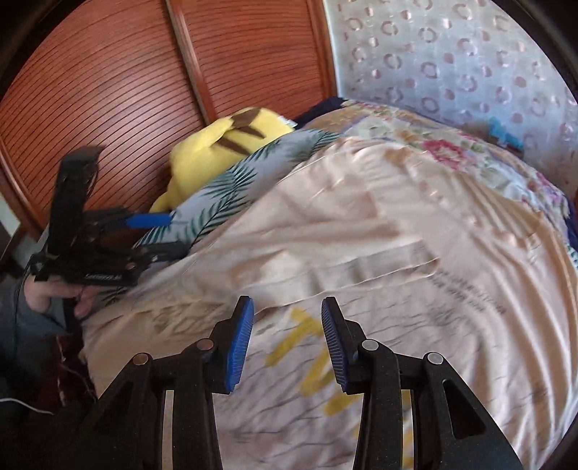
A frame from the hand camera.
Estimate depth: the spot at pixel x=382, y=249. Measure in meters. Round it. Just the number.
0.17
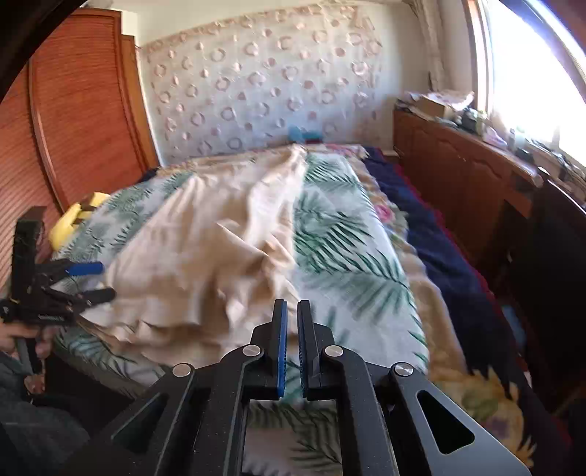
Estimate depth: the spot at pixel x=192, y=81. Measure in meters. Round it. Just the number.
1.53
